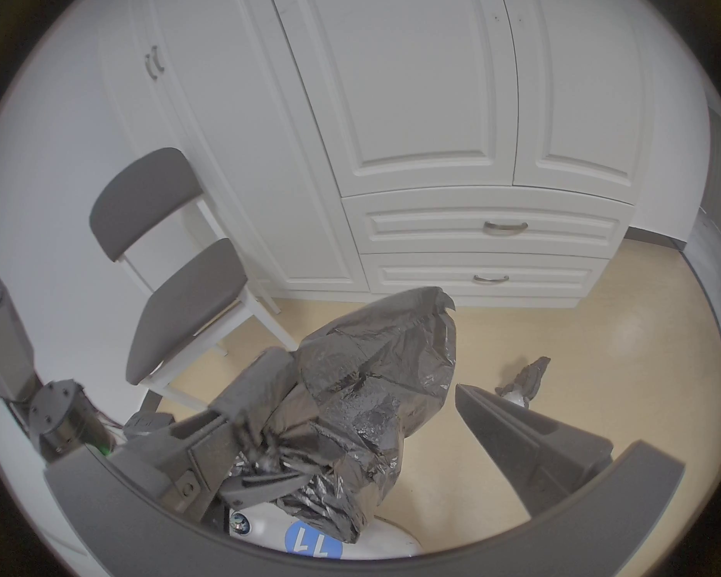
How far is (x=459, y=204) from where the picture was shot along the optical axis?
407 millimetres

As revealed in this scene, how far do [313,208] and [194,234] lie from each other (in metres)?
0.640

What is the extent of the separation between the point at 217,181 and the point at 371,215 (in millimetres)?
492

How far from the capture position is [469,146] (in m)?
0.313

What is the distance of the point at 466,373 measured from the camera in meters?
0.531

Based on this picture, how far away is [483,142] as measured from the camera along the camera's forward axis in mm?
298

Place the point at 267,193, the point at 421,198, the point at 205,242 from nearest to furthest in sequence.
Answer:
the point at 421,198 → the point at 267,193 → the point at 205,242

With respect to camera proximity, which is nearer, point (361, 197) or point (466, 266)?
point (361, 197)

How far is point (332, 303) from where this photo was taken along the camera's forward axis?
851mm

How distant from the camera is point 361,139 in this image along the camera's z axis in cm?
35.5

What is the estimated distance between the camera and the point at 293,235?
602mm

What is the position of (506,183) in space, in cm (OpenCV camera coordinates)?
(31.2, -22.3, 33.9)

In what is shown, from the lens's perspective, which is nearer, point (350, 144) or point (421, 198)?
point (350, 144)

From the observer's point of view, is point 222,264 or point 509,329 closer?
point 222,264

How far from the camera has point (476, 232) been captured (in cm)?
44.7

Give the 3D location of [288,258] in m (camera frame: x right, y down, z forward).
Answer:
(-0.257, -0.110, 0.691)

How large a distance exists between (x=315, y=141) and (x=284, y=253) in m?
0.405

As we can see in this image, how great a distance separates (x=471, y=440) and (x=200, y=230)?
1.192 metres

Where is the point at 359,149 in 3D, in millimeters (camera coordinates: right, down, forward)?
(-1, -294, 372)

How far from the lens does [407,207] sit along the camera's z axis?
1.471 ft

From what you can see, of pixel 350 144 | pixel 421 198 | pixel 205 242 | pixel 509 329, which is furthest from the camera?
pixel 205 242

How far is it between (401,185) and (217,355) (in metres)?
1.034

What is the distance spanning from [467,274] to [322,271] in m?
0.483
